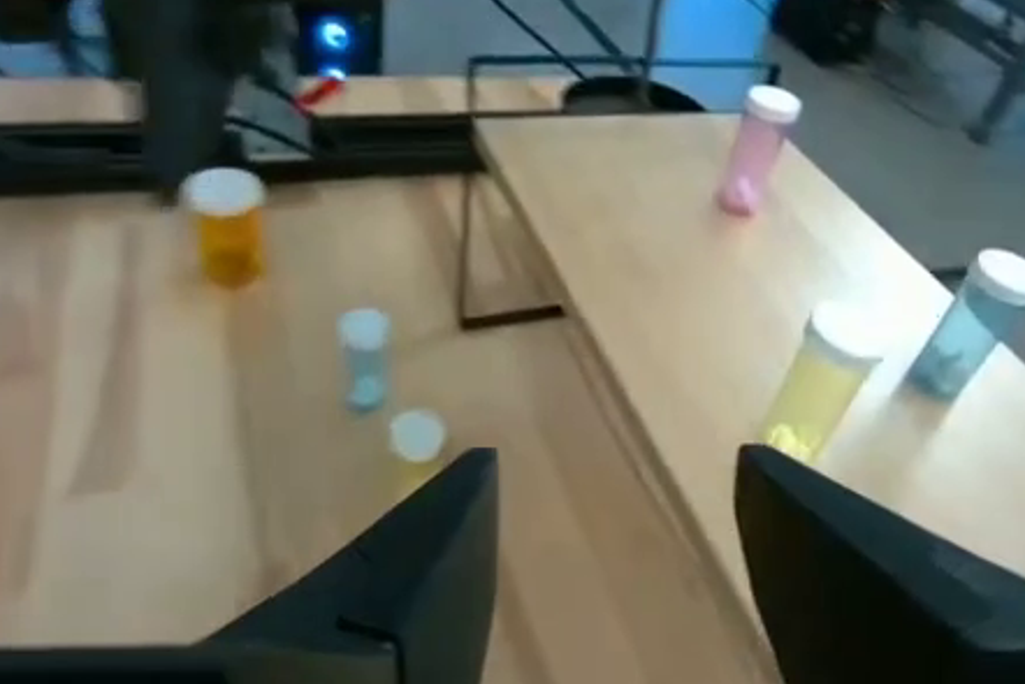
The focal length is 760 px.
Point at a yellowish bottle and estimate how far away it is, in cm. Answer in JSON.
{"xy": [838, 353], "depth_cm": 23.4}
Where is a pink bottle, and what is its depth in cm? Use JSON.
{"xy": [771, 107], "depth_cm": 35.8}
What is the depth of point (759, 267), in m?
0.366
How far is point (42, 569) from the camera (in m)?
0.351
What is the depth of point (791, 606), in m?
0.088
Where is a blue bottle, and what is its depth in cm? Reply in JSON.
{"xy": [1002, 286], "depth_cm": 27.8}
